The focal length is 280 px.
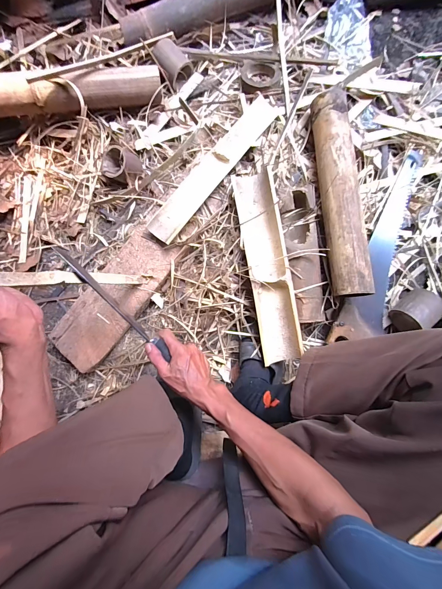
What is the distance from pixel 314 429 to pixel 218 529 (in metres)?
0.177

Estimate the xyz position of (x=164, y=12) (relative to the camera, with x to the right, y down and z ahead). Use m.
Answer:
(-0.130, -0.653, 0.657)

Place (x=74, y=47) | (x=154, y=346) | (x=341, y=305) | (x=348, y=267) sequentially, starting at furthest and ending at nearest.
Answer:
(x=74, y=47) > (x=341, y=305) > (x=348, y=267) > (x=154, y=346)

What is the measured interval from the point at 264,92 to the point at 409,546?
32.17 inches

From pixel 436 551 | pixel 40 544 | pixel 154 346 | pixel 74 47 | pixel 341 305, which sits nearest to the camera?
pixel 40 544

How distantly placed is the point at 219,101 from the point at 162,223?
1.151 feet

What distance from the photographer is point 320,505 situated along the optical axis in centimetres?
32.6

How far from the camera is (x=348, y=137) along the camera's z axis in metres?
0.585

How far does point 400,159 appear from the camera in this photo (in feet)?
2.108

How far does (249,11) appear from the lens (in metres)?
0.676

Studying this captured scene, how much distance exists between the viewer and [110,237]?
2.194 ft

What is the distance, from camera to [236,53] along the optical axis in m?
0.692

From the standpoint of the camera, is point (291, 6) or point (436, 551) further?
point (291, 6)

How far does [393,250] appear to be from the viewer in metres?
0.626

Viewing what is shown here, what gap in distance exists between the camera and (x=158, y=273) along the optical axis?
625 mm

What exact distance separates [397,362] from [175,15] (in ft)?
2.842

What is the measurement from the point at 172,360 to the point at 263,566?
0.278 metres

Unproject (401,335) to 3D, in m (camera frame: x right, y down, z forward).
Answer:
(0.258, 0.059, 0.406)

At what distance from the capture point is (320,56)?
0.663m

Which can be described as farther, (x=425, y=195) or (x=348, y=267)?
(x=425, y=195)

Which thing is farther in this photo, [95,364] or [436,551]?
[95,364]

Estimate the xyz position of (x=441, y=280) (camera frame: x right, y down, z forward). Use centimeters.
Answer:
(50.9, -3.3, 65.4)

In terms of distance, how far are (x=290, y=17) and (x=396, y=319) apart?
72.6 centimetres
